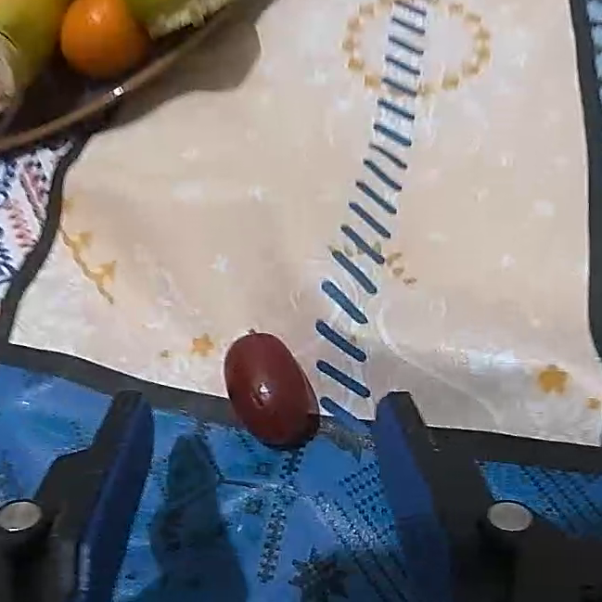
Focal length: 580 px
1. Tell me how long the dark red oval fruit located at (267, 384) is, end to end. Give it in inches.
About 1.2 inches.
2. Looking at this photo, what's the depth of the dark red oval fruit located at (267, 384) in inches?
About 5.3 inches.
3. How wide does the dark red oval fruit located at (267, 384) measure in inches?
About 0.7 inches.
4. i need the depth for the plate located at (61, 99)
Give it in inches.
About 8.0 inches.
